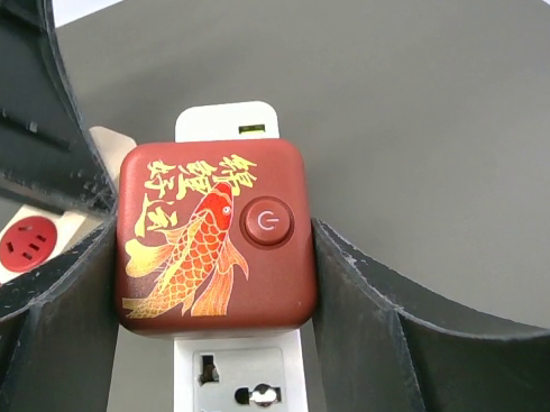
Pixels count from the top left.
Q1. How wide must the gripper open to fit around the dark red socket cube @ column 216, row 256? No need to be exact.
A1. 5 cm

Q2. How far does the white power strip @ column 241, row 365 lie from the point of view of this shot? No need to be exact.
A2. 19 cm

